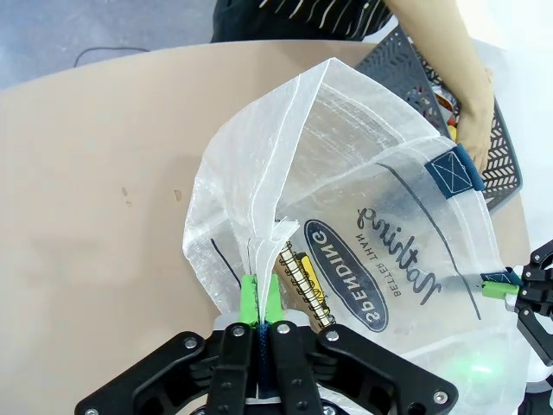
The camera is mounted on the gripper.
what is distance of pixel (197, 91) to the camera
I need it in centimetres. Its depth is about 35.9 centimetres.
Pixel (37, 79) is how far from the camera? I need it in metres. About 0.270 metres.
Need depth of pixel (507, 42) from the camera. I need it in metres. The camera is 0.956 metres from pixel (507, 42).
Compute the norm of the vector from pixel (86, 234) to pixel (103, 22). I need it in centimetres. Around 148.8 centimetres, point to point.
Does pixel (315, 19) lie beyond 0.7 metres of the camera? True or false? false
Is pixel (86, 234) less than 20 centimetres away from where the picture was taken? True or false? false
